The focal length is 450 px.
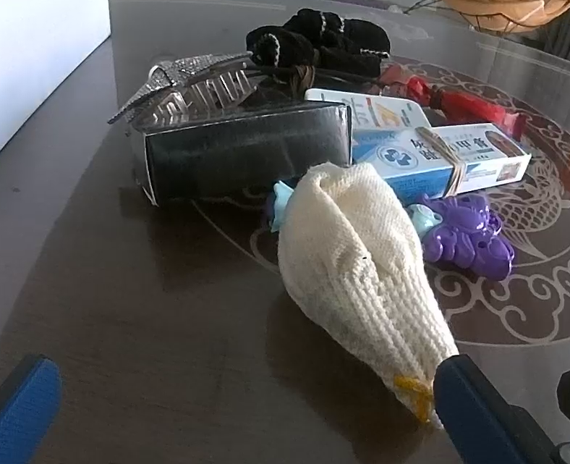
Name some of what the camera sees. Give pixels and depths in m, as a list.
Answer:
- cream knitted glove (357, 279): 0.156 m
- purple toy (466, 236): 0.222 m
- blue-and-white medicine box (444, 163): 0.258 m
- black box (249, 156): 0.220 m
- dark round table (126, 352): 0.173 m

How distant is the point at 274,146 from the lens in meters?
0.223

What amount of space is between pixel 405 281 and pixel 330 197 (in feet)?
0.136

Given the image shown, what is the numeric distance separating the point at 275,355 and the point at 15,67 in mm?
265

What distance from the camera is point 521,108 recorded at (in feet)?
1.376

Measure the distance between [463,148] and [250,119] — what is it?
15.0 centimetres

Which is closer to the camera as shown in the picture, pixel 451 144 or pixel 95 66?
pixel 451 144

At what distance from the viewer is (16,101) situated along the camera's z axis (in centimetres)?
27.3

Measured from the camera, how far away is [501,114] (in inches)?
12.82

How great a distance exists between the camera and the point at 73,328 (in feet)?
0.580

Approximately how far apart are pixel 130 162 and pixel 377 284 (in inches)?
7.25

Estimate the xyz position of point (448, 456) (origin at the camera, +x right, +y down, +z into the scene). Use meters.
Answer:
(0.065, 0.086, 0.149)

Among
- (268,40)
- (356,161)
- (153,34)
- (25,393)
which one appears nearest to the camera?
(25,393)

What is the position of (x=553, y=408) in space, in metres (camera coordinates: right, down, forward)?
(0.124, 0.080, 0.165)

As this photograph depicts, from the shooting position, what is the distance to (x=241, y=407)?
0.160 m

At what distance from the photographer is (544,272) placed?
0.745ft

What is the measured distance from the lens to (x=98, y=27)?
1.295ft

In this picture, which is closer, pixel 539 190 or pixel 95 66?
pixel 539 190
